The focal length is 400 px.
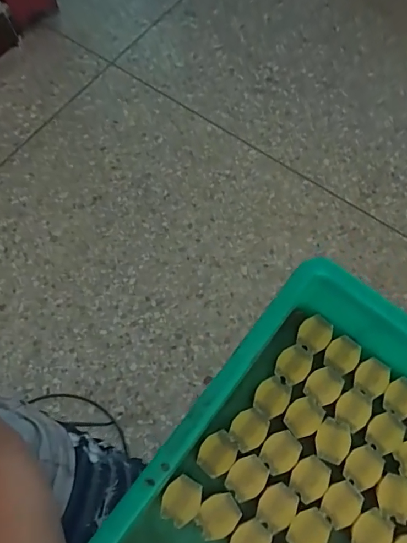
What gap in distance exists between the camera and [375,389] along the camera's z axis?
0.311m

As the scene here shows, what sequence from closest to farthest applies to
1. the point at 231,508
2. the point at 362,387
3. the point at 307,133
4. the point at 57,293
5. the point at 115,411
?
the point at 231,508, the point at 362,387, the point at 115,411, the point at 57,293, the point at 307,133

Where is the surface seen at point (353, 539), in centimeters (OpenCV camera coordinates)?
(10.6, 18.9, 27.8)

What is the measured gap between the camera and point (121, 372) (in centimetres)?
106.2

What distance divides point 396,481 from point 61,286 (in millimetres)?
1040

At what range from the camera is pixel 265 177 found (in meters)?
1.289

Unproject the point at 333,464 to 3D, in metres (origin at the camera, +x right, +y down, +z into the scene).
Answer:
(0.096, 0.143, 0.293)

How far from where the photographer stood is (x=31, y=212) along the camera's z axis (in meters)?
1.264

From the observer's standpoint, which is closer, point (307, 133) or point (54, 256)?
point (54, 256)

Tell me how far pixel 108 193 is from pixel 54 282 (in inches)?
12.76

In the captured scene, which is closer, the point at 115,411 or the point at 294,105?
the point at 115,411

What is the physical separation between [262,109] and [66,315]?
93.7 cm

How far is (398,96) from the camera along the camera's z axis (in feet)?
4.532

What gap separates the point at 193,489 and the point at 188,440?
66 millimetres

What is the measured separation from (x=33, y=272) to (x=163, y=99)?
81.0 cm

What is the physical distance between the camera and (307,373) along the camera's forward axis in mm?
314

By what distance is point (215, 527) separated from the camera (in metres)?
0.274

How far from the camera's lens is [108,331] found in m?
1.117

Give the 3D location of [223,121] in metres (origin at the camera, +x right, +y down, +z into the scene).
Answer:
(0.070, -0.526, 1.417)

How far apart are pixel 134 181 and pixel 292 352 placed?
1.101 m

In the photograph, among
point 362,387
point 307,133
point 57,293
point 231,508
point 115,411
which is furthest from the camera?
point 307,133

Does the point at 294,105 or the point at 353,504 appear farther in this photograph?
the point at 294,105

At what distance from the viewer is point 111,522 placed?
0.227 meters
